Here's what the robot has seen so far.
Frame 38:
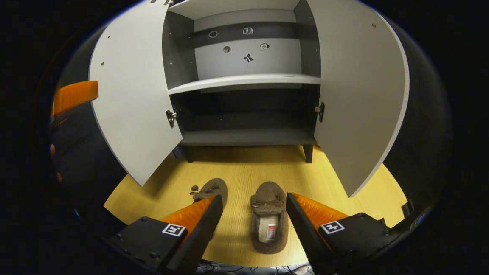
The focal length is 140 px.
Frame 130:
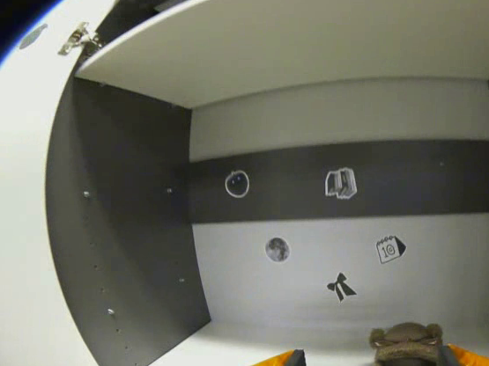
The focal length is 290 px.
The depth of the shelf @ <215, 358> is 34.4cm.
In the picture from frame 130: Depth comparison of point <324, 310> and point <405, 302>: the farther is point <324, 310>.
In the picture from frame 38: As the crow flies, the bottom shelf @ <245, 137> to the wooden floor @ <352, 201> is 42.8cm.
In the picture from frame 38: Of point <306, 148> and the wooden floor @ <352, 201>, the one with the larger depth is point <306, 148>.
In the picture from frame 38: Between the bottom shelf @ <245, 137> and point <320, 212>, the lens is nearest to point <320, 212>.
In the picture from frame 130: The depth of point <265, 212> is 43.4cm.
